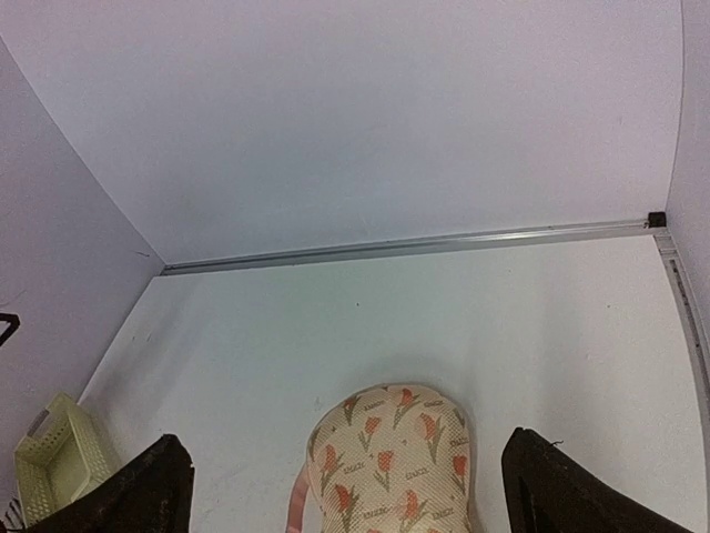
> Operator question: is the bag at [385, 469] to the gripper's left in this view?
No.
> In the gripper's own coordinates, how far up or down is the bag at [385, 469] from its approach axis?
Down 0.232 m.
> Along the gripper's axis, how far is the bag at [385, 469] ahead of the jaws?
0.151 m.
